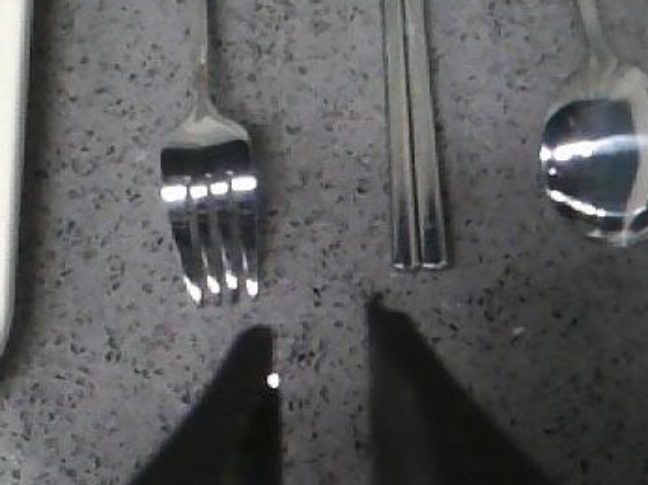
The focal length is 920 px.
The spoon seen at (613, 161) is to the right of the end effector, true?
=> Yes
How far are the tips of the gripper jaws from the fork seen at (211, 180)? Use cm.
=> The fork seen at (211, 180) sits 12.5 centimeters from the gripper's fingertips.
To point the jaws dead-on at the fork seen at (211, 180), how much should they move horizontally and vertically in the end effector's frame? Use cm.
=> To line the gripper up with the fork seen at (211, 180) in its own frame, it should move 2.9 centimeters to the left and 2.3 centimeters down.
